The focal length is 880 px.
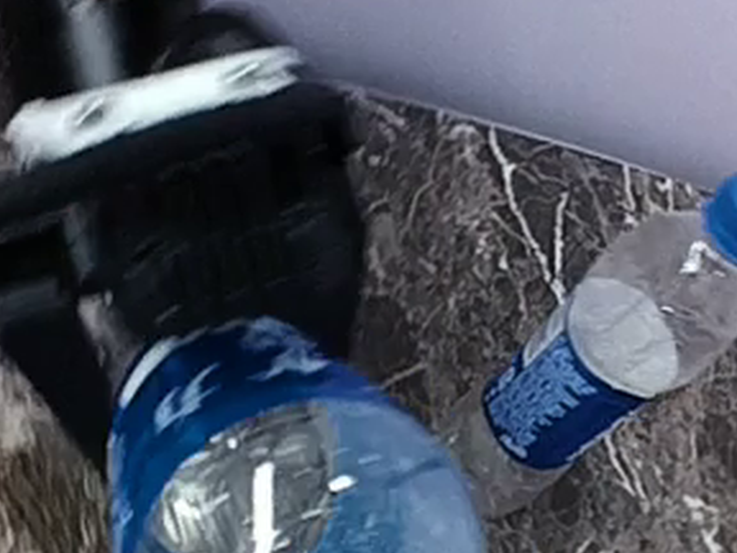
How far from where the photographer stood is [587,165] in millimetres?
645

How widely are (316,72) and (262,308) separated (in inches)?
21.61

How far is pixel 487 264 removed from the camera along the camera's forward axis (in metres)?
0.55

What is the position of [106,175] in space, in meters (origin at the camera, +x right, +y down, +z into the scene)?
(-0.035, -0.014, 0.113)

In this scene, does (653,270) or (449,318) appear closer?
(653,270)

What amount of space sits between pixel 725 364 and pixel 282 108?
53.7cm

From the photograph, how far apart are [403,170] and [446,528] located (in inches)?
17.82

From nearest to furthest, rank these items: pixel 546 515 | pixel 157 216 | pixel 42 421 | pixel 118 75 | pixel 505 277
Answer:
pixel 157 216 → pixel 118 75 → pixel 42 421 → pixel 546 515 → pixel 505 277

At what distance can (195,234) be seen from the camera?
11.7cm

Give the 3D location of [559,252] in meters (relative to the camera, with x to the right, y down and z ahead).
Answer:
(0.127, -0.017, 0.578)

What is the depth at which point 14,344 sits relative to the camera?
7.00 inches

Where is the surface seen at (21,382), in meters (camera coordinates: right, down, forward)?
(-0.165, 0.048, 0.394)

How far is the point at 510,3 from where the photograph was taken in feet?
1.97

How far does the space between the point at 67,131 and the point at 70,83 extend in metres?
0.07

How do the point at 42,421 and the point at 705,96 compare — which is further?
the point at 705,96

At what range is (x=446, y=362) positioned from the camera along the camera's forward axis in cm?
49.2

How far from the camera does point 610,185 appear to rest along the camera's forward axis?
2.106ft

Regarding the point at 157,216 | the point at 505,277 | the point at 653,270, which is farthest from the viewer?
the point at 505,277

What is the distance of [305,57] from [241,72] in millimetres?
509

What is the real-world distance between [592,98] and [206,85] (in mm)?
588

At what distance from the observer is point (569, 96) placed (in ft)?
2.22

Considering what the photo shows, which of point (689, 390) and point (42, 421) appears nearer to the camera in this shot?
point (42, 421)

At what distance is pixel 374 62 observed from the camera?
0.64 metres
